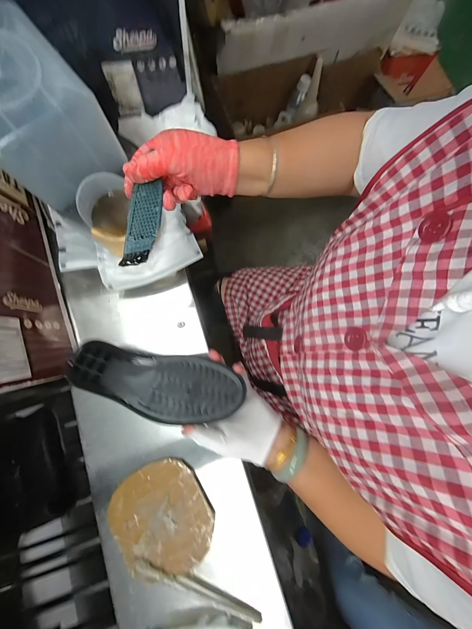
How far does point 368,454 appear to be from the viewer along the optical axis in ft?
0.665

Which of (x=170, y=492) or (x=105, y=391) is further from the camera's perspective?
(x=170, y=492)

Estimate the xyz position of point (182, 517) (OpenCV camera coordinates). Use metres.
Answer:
(-0.081, 0.309, 0.350)

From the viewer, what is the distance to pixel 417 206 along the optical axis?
205 millimetres

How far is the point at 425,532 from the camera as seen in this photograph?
17.3 cm

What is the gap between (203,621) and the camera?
1.064ft

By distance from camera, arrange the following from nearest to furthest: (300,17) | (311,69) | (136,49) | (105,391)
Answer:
(105,391) < (136,49) < (300,17) < (311,69)

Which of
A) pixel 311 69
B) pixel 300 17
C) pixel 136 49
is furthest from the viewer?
pixel 311 69

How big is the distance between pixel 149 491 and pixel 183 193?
0.432 metres

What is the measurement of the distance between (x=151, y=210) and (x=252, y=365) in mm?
329

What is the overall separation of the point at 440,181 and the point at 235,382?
0.288 metres

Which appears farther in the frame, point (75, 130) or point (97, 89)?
point (97, 89)

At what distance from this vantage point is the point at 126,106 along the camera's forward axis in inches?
16.38

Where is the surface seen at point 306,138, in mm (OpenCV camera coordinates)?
(89, -222, 291)

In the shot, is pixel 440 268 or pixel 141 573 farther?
pixel 141 573

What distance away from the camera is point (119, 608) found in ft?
1.147

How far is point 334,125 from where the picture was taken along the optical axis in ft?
0.965

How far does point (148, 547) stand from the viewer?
340 millimetres

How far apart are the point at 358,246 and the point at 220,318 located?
431mm

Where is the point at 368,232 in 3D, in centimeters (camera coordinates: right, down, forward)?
(13.7, -8.5, 23.8)

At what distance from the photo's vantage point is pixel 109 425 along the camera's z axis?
1.299 ft

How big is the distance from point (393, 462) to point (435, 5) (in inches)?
79.19

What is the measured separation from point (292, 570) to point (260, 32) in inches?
67.28
